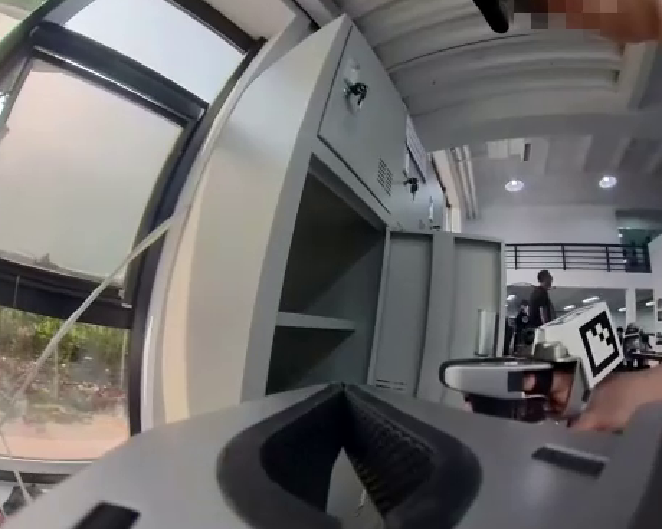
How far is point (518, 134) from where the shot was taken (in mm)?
1232

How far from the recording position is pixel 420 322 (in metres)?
0.395

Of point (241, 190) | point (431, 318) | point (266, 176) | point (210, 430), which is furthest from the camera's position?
point (431, 318)

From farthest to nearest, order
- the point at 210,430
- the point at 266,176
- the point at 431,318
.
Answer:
the point at 431,318 → the point at 266,176 → the point at 210,430

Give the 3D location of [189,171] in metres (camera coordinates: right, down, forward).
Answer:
(-0.534, -0.357, 0.717)

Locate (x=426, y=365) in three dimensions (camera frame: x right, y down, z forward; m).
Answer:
(0.180, 0.190, 0.362)

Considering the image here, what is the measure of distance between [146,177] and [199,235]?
0.626 metres

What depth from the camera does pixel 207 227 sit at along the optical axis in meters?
0.361

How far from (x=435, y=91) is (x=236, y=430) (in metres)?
2.162

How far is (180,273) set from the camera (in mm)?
407

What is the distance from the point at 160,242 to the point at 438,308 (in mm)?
843

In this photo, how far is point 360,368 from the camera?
0.422 m

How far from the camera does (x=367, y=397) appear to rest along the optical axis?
9.2 cm

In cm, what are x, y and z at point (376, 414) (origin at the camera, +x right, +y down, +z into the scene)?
(1.8, 6.1, 7.6)

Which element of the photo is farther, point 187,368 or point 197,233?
point 197,233

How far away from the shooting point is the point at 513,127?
1.207 metres

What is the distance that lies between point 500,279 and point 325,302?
392 millimetres

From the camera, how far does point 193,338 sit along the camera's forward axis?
28.5cm

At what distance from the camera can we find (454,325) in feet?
1.249

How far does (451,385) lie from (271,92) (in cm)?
58.7

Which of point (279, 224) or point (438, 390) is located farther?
point (438, 390)

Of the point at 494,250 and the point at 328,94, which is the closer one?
the point at 328,94

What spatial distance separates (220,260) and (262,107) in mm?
342
